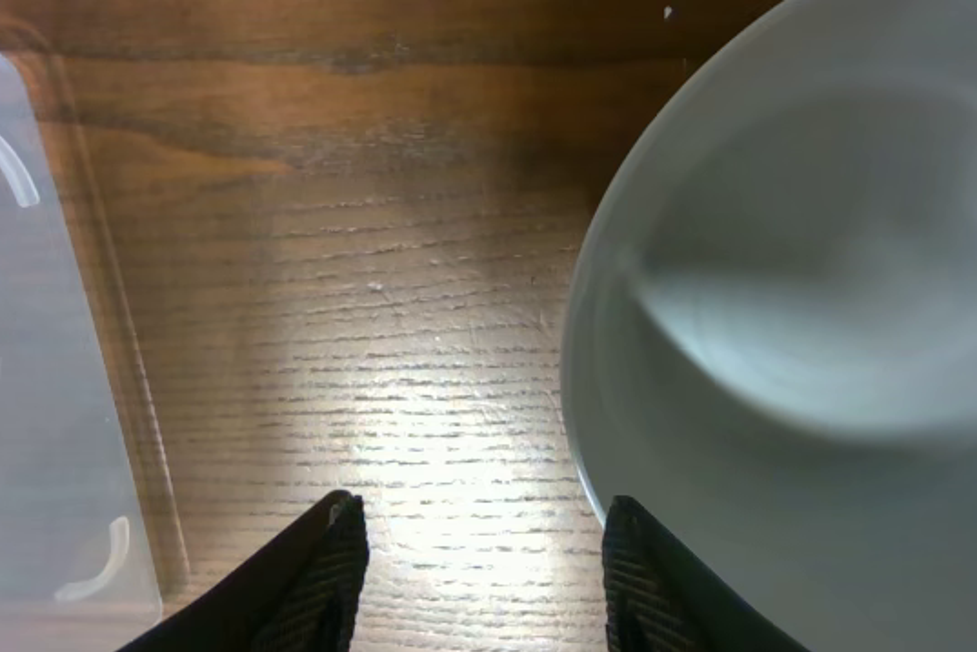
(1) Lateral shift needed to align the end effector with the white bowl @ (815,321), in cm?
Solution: Approximately 7.6 cm right.
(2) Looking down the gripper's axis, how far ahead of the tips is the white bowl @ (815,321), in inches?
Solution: 1.9 in from the fingertips.
